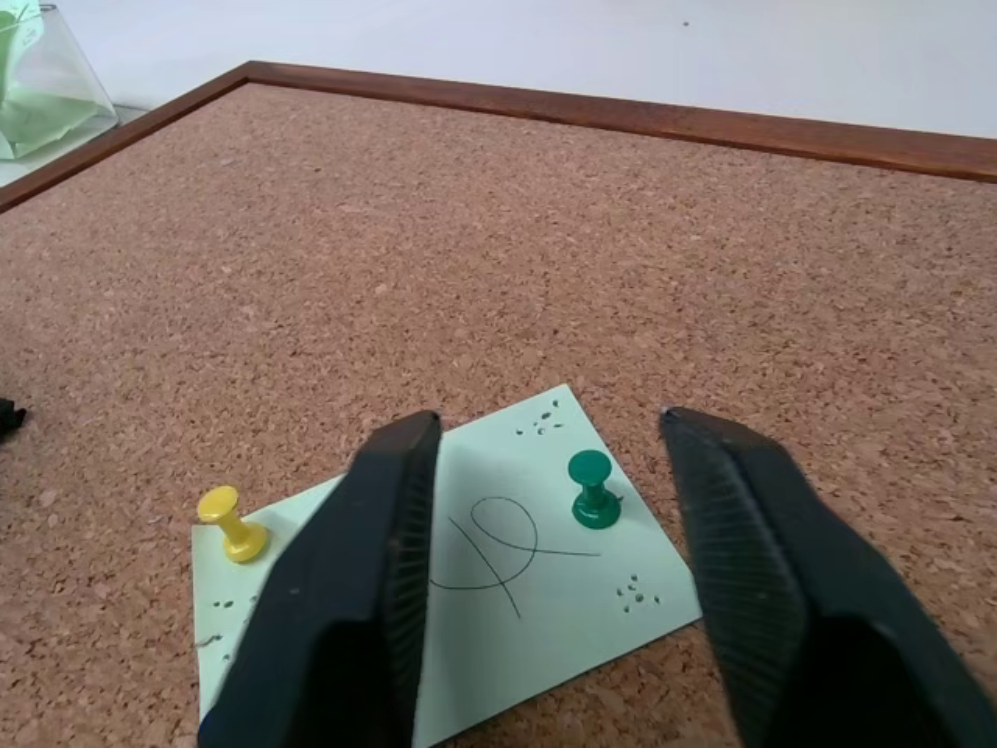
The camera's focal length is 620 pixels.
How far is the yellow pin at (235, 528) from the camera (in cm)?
10.5
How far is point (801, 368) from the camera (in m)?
0.116
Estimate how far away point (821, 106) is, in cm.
20.4
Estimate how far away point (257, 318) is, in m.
0.155
